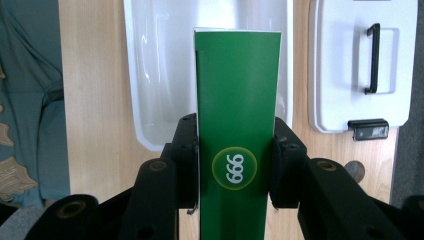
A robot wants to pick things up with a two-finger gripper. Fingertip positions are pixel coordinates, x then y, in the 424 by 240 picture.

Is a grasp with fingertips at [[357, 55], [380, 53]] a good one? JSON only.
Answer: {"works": true}

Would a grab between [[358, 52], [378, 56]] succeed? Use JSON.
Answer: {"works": true}

